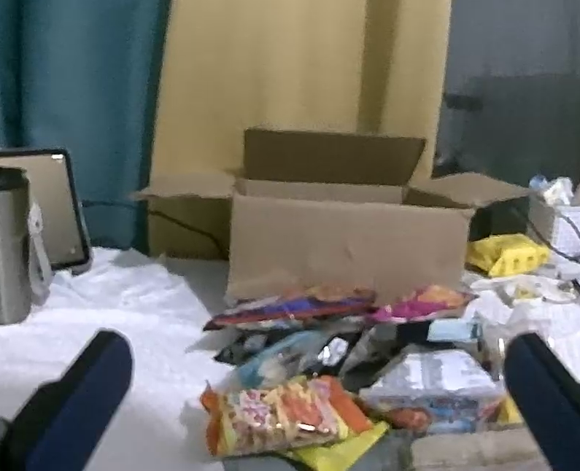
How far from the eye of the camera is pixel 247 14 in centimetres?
58.6

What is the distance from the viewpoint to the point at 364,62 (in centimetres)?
69.4

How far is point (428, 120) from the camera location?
660 mm

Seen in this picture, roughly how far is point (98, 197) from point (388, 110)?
472 mm

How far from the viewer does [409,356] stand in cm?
31.3

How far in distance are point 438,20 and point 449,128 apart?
1.483 ft

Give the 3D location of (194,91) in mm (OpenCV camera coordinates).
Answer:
(-140, -207, 614)

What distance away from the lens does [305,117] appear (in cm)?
70.0

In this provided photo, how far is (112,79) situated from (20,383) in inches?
18.44

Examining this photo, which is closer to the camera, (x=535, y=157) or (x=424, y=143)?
(x=424, y=143)

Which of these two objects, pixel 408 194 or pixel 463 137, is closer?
pixel 408 194

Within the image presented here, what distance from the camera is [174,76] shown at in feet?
1.971

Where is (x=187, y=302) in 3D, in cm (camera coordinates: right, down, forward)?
(-12.5, 8.2, 53.0)

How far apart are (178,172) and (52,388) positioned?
60.5 centimetres

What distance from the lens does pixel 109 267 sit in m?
0.596

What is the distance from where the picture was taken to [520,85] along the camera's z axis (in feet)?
3.006

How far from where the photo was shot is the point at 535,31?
85.8 cm

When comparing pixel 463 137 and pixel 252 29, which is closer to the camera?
pixel 252 29

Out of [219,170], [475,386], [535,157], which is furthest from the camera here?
[535,157]

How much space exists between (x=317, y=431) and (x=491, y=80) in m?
0.952

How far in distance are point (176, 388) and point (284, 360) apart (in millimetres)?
108

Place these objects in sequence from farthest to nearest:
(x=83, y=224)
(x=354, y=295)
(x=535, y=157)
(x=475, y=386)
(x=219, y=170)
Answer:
(x=535, y=157) → (x=219, y=170) → (x=83, y=224) → (x=354, y=295) → (x=475, y=386)

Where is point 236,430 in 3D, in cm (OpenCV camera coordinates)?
(-3.4, 12.0, 25.5)
